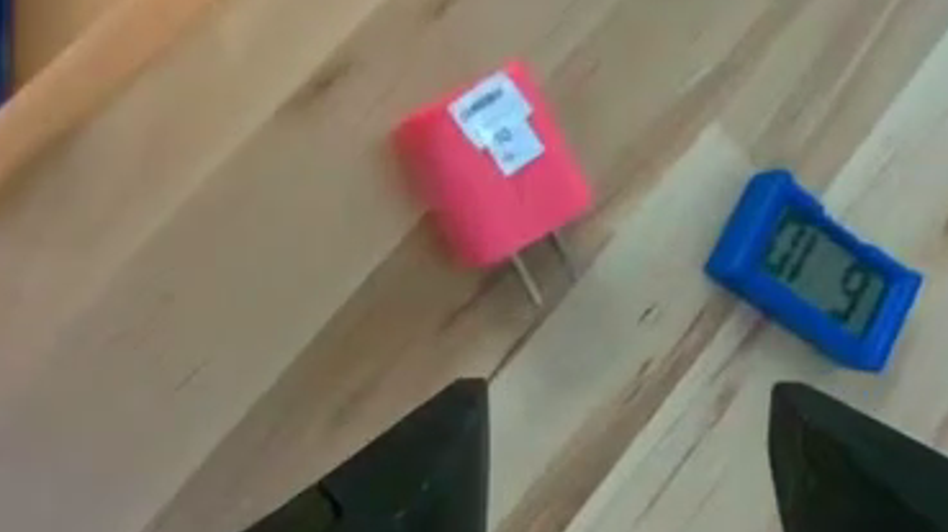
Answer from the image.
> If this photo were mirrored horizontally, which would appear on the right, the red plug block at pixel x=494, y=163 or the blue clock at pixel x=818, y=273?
the red plug block
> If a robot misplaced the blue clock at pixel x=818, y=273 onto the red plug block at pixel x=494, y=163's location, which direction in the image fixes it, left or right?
right
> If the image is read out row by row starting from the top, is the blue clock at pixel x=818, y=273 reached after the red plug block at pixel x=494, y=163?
yes
